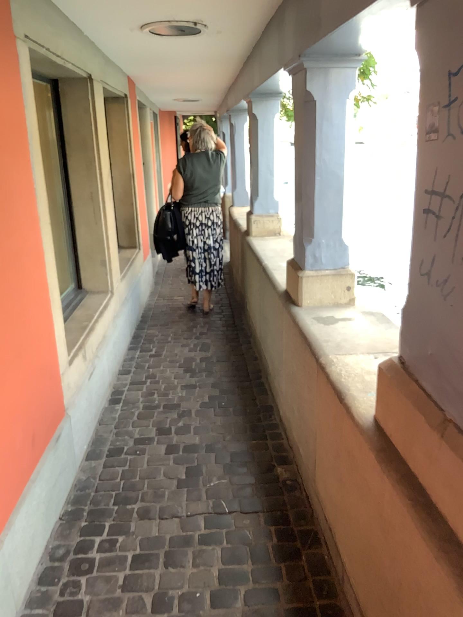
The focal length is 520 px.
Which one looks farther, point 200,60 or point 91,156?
point 200,60

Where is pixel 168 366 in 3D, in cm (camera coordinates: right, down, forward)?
(-42, 44, 355)

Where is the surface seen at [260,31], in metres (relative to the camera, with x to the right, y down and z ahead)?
(0.18, -1.64, 3.14)

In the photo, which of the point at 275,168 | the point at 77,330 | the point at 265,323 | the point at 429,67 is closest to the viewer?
the point at 429,67

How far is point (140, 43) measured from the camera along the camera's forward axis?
331cm

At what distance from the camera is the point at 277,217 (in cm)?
438

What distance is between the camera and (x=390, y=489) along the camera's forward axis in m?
1.26

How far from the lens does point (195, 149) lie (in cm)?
437

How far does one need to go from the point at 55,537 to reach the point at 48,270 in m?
1.04

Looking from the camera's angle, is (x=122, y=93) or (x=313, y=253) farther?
(x=122, y=93)

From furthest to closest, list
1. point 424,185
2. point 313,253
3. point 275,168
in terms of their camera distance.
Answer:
1. point 275,168
2. point 313,253
3. point 424,185

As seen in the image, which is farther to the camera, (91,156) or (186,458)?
(91,156)

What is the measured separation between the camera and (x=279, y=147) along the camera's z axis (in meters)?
4.27

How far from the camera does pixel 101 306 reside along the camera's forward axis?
11.0 feet

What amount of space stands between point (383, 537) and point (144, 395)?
2030 mm

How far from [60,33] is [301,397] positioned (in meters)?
2.11

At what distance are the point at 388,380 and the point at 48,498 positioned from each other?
1379mm

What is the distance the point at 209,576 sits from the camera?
1.81 m

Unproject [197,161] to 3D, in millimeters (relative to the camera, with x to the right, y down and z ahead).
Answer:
(-275, -1179, 4352)

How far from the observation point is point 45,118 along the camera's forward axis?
322 centimetres

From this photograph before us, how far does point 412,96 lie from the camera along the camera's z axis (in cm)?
190

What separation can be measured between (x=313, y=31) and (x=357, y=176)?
2.39 ft

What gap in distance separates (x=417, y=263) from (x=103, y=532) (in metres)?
1.57
